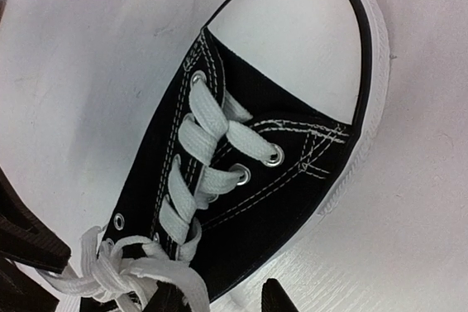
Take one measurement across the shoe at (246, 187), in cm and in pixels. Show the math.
Real size ≈ 8.5 cm
Endpoints: (149, 124), (309, 229)
Apparent size = sqrt((309 - 149)^2 + (229 - 124)^2) = 191 px
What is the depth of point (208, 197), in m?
0.11
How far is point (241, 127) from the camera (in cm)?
10.0
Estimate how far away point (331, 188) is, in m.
0.10
